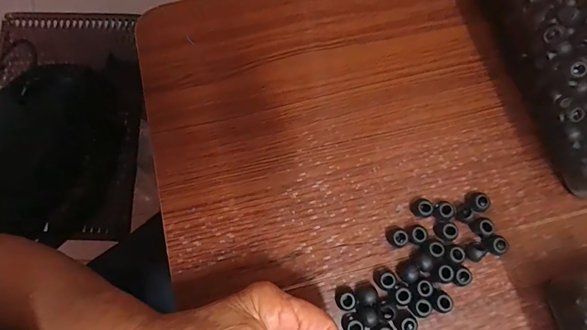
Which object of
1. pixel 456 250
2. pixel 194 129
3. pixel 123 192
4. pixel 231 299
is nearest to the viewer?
pixel 231 299

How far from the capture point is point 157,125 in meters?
0.305

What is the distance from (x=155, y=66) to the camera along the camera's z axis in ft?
1.071

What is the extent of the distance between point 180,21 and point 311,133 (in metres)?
0.170

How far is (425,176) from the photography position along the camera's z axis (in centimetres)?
29.5

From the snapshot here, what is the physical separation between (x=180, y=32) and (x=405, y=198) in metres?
0.259

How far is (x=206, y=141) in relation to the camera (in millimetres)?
305

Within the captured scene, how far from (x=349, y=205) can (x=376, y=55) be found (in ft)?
0.476

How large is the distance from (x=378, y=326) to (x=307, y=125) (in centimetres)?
17.1

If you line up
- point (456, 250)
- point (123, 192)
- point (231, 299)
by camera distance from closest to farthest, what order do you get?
point (231, 299), point (456, 250), point (123, 192)

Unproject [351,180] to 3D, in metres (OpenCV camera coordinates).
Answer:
(0.049, 0.013, 0.293)

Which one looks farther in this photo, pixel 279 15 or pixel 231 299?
pixel 279 15

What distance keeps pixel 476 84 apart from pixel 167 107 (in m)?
0.283

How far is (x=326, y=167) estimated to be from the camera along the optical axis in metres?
0.297

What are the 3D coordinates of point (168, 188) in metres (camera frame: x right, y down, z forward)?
(-0.106, 0.020, 0.293)

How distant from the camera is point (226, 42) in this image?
0.330 metres

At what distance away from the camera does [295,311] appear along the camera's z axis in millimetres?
208

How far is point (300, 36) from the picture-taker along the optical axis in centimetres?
33.0

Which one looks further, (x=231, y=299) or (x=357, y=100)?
(x=357, y=100)

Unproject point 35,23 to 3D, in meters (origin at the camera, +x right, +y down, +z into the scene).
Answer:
(-0.411, -0.226, 0.551)

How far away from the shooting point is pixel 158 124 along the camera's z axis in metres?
0.305

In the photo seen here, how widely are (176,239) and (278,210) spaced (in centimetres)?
8.6

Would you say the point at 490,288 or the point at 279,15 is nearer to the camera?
the point at 490,288
